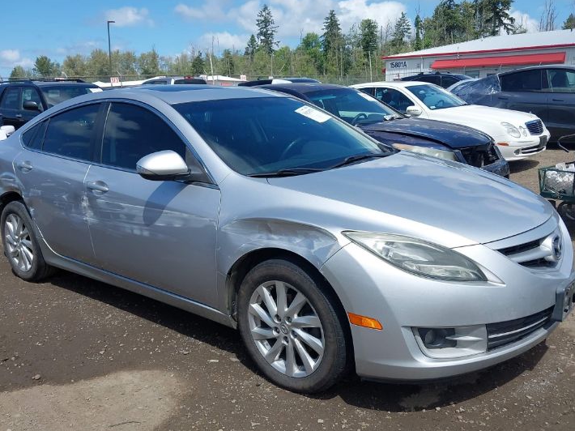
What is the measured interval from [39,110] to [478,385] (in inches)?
424

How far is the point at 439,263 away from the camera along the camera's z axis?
2915mm

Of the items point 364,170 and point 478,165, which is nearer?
point 364,170

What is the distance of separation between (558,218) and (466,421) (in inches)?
55.4

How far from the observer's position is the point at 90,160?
14.8ft

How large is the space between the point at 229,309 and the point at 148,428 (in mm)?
829

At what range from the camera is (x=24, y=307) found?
4947 millimetres

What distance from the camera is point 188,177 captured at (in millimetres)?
3728

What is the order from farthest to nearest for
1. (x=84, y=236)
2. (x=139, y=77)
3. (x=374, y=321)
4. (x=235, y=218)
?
1. (x=139, y=77)
2. (x=84, y=236)
3. (x=235, y=218)
4. (x=374, y=321)

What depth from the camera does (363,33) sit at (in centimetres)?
6317

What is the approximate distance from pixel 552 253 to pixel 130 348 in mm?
2724

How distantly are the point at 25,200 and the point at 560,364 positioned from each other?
13.9 feet

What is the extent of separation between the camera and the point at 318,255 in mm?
3059

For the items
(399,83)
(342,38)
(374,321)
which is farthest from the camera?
(342,38)

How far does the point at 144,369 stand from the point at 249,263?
3.33 ft

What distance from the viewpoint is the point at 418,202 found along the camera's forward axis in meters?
3.24

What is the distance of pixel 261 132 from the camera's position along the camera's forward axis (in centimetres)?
409

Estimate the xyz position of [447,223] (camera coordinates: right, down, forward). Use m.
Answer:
(0.81, 0.04, 3.04)

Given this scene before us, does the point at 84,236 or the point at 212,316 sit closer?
the point at 212,316

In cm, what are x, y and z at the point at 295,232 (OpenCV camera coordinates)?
(4, 9, 320)

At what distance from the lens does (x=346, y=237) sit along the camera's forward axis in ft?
9.88

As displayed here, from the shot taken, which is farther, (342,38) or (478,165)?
(342,38)

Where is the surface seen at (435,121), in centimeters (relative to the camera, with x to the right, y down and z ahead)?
(201, -127, 820)
